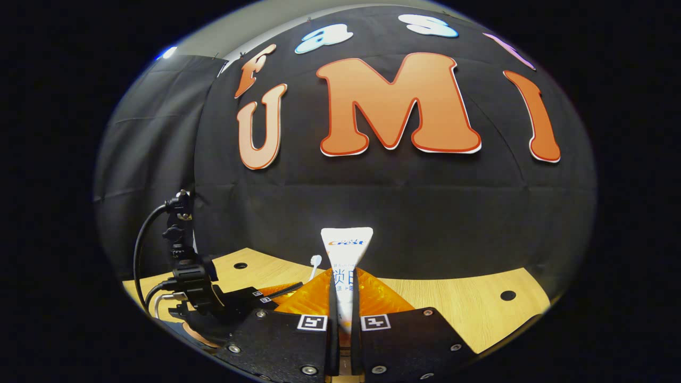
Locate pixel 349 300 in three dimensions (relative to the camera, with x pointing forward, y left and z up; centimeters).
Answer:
(9.6, -0.4, -8.0)

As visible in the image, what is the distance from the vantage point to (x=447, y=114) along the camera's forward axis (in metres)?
0.25

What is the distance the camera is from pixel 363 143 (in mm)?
345

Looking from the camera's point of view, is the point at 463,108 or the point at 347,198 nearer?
the point at 463,108

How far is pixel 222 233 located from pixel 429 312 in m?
0.85

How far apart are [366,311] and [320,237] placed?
40.2cm

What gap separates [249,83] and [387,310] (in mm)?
838

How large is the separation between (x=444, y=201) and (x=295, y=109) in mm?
452

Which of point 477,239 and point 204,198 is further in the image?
point 204,198

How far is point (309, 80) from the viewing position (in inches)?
14.04

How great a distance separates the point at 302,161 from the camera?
0.42m

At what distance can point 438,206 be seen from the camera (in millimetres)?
317

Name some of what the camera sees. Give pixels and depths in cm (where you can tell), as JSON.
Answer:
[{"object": "desktop", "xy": [468, 308]}, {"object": "toothpaste tube", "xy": [346, 250], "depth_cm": 15.4}]

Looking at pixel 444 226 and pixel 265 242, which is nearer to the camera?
pixel 444 226

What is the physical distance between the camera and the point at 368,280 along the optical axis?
119 millimetres

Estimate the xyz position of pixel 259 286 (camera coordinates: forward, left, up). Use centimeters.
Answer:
(37.7, 23.9, -29.0)

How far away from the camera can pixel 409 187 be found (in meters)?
0.33

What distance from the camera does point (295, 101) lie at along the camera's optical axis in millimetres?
389
